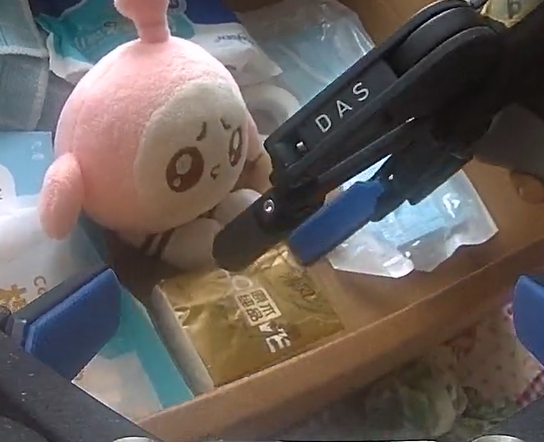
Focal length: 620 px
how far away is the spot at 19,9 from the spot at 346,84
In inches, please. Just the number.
7.3
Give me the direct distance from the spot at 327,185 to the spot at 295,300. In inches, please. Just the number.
2.8
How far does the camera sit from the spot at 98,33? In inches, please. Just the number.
11.9
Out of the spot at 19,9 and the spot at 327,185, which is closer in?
spot at 327,185
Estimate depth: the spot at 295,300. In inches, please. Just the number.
10.5
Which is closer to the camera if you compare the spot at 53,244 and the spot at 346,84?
spot at 346,84
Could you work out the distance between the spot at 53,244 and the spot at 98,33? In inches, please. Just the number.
4.8
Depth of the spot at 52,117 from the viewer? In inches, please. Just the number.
10.8
